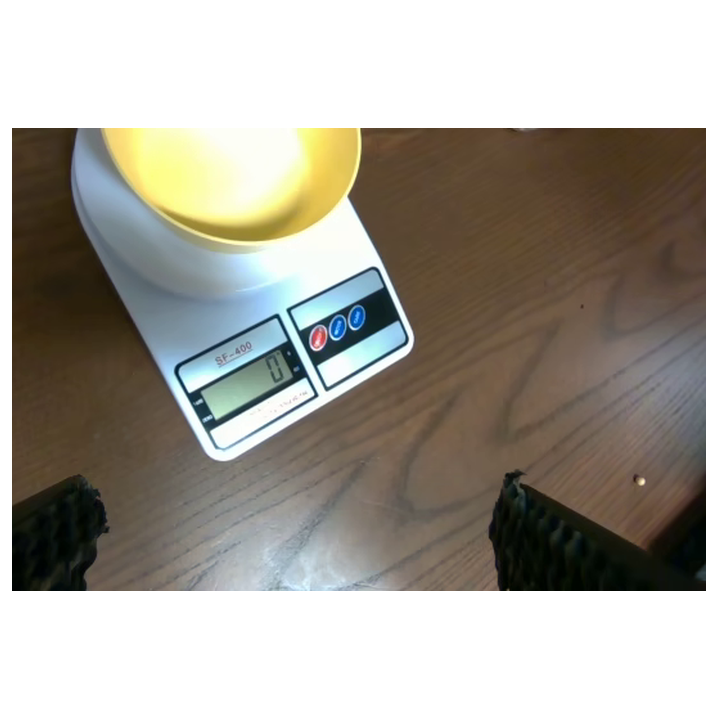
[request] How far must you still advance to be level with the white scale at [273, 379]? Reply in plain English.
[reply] The gripper's remaining advance to be level with the white scale at [273, 379] is 14.3 cm.
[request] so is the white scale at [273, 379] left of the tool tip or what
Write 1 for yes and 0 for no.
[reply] 1
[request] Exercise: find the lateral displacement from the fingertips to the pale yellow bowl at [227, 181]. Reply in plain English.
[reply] Lining my fingers up with the pale yellow bowl at [227, 181] takes a sideways move of 3.9 cm left.
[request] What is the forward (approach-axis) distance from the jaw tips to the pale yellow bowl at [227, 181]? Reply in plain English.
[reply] The fingertips would draw level with the pale yellow bowl at [227, 181] after a forward move of 17.2 cm.
